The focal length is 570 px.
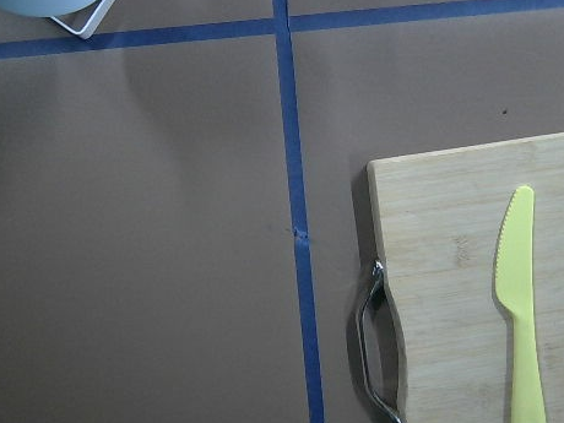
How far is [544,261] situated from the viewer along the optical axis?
1.191ft

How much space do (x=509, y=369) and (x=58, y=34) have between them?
35.4cm

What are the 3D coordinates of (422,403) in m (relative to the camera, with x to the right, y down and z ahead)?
(0.089, 0.122, 0.367)

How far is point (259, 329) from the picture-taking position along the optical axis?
370 millimetres

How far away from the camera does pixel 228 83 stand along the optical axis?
14.12 inches

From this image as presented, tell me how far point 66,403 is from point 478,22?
0.359 m

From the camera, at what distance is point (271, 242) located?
0.366 meters

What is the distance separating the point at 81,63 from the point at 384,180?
0.203m

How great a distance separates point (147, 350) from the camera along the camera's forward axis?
36.7 cm

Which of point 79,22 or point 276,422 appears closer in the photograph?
point 79,22

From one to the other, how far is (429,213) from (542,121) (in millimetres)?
95

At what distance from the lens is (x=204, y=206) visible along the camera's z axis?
1.190 feet

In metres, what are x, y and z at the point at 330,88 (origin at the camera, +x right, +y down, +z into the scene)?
(0.031, -0.078, 0.362)

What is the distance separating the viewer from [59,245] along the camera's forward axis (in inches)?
14.14

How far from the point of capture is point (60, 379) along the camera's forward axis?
14.35 inches

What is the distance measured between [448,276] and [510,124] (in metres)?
0.105

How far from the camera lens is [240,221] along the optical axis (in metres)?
0.365

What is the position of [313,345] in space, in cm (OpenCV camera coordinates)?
(2.0, 8.7, 37.2)

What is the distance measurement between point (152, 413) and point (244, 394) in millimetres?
61
